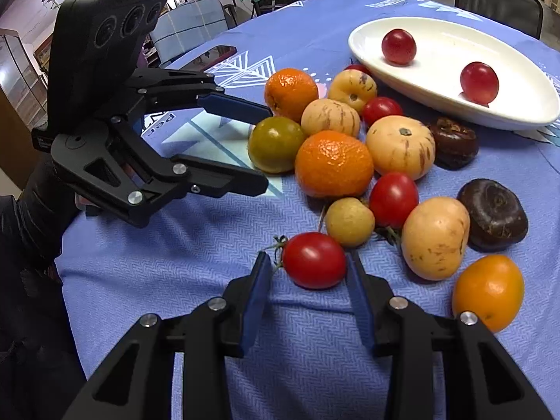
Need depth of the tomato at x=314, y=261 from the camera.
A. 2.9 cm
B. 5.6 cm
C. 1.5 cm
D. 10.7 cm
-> D
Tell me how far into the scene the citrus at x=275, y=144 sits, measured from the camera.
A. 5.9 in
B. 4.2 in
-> A
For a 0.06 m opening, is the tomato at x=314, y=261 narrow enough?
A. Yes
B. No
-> A
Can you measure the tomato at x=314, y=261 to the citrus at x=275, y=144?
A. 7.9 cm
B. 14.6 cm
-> A
